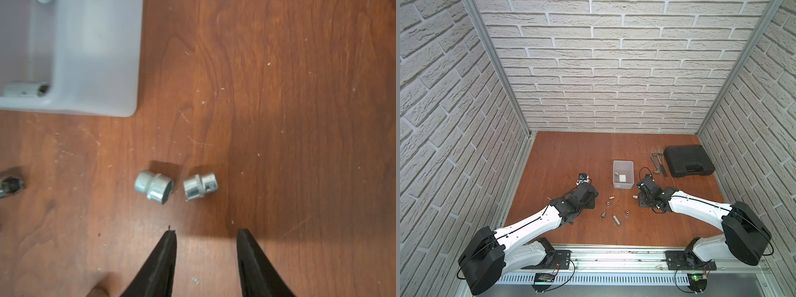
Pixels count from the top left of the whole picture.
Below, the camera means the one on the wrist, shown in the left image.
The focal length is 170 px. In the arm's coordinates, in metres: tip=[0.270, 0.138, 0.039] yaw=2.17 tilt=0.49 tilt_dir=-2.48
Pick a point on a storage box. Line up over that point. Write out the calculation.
Storage box: pixel (101, 64)
Spot straight below the gripper: (210, 218)
Gap right in the image ~ -0.053 m
Gap up in the image ~ 0.088 m
Image right, in the arm's axes = (cos(yaw), sin(yaw)) = (cos(2.17), sin(2.17)) = (-0.564, 0.826)
Image up, in the arm's axes = (-sin(yaw), cos(yaw)) = (-0.826, -0.564)
Move = gap right * image right + gap up * image up = -0.053 * (-0.564, 0.826) + 0.088 * (-0.826, -0.564) = (-0.043, -0.093) m
New position = tip + move = (0.270, 0.138) + (-0.043, -0.093) = (0.227, 0.045) m
Distance to move = sqrt((-0.043)**2 + (-0.093)**2) = 0.102 m
Lined up to begin with (within 0.02 m)? 0.102 >= 0.02, so no
